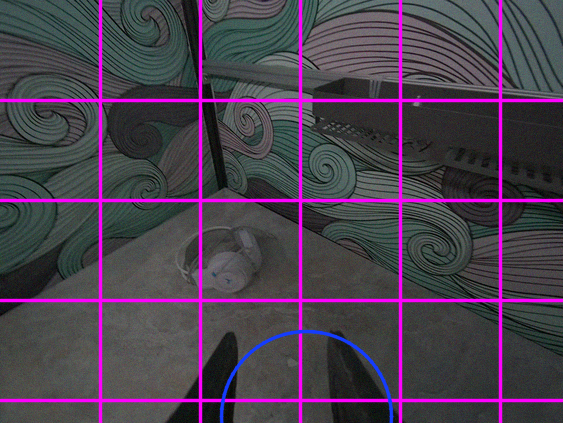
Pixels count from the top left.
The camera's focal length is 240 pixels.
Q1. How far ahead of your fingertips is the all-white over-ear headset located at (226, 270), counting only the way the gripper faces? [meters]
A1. 0.33

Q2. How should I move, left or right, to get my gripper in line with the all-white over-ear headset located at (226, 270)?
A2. left

